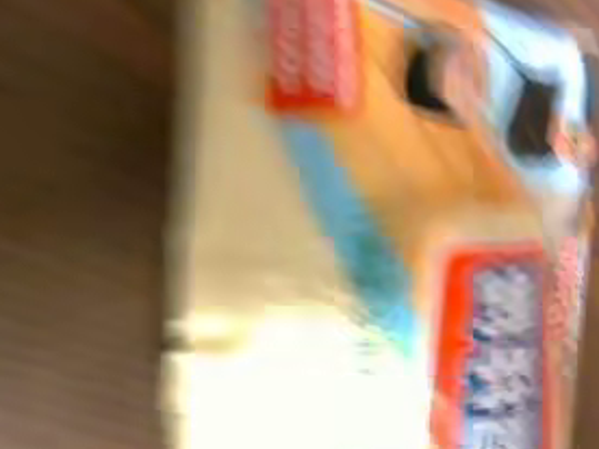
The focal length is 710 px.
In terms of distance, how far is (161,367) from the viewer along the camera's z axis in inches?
6.22

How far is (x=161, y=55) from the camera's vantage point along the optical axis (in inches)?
6.16

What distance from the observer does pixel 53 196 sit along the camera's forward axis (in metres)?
0.142

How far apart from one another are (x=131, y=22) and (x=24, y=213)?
48 mm

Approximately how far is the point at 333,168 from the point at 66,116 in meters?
0.057

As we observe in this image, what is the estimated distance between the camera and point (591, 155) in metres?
0.247

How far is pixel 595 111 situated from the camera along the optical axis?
24.8cm

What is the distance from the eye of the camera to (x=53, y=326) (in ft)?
0.468

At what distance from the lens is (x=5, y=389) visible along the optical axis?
137 mm

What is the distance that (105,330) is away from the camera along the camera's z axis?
15.0 centimetres

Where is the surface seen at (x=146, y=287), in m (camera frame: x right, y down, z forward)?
(-0.035, 0.014, 0.156)

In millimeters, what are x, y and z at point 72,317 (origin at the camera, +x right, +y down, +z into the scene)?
(-49, 20, 145)

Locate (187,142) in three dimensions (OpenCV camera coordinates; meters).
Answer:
(-0.026, -0.019, 0.161)

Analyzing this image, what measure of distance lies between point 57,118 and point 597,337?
0.200 m

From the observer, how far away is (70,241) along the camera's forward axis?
0.475 feet
